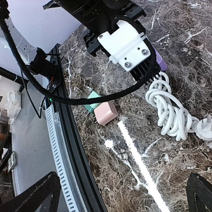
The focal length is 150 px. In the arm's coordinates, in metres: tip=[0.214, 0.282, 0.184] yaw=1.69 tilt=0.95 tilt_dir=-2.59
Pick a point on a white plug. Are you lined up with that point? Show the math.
White plug: pixel (206, 129)
Spot straight below the gripper: (176, 169)
Offset right in the image ~ 0.057 m
Offset up in the image ~ 0.055 m
Image right, in the arm's axes = (cos(yaw), sin(yaw)) = (cos(1.69), sin(1.69)) = (-0.119, 0.993)
Image up, in the arm's axes = (-sin(yaw), cos(yaw)) = (-0.993, -0.119)
Move = offset right * image right + offset up * image up = 0.057 * (-0.119, 0.993) + 0.055 * (-0.993, -0.119) = (-0.061, 0.050) m
Goal = tip + move = (0.214, 0.282) + (-0.061, 0.050) = (0.153, 0.332) m
Distance to move = sqrt((-0.061)**2 + 0.050**2) = 0.079 m
Lined up (within 0.02 m)? 0.079 >= 0.02, so no
